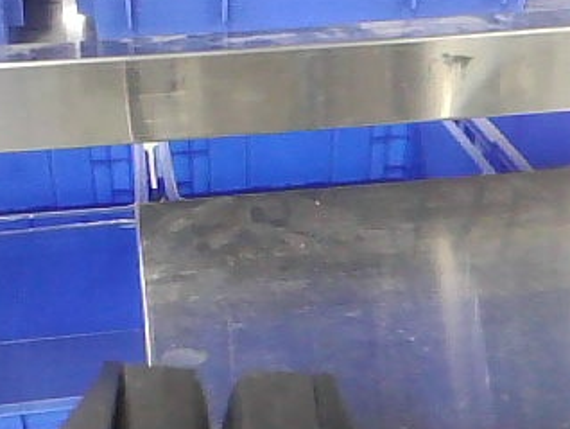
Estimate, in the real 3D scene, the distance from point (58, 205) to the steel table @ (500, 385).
106.3cm.
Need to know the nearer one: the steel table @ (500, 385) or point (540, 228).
The steel table @ (500, 385).
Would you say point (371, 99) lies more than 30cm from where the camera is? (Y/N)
Y.
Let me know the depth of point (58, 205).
139.0cm.
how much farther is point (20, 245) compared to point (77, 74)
52.7cm.
